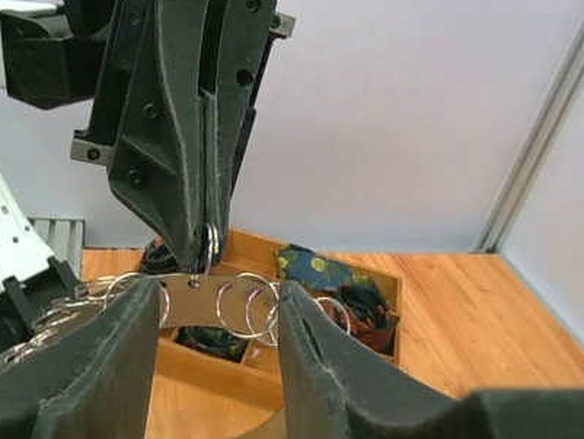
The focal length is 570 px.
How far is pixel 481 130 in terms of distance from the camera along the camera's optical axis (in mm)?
948

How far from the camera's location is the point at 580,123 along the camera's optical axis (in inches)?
35.90

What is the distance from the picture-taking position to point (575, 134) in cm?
92.0

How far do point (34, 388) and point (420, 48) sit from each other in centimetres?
84.0

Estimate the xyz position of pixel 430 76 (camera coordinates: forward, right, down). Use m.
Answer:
(0.868, 0.205, -0.214)

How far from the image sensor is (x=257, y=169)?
0.88m

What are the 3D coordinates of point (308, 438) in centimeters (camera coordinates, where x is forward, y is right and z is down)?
(8.6, 0.2, 3.3)

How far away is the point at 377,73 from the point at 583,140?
33.9 cm

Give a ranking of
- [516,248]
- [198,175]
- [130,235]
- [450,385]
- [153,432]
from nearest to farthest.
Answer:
[198,175]
[153,432]
[450,385]
[130,235]
[516,248]

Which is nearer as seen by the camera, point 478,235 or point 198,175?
point 198,175

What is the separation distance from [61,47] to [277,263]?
1.600ft

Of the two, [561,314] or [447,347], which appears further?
[561,314]

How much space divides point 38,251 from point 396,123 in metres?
0.58

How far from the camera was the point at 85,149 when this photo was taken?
24.9 centimetres

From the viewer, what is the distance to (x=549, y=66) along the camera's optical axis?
35.99 inches

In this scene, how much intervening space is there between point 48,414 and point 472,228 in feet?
3.48

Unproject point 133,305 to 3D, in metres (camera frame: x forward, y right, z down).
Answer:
(0.119, -0.034, 0.018)

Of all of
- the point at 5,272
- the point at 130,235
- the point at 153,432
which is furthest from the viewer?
the point at 130,235

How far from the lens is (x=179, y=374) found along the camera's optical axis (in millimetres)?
634

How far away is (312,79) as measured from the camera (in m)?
0.82

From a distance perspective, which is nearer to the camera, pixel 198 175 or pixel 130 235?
pixel 198 175

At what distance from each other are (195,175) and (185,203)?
11mm

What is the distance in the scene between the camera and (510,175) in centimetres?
101.4
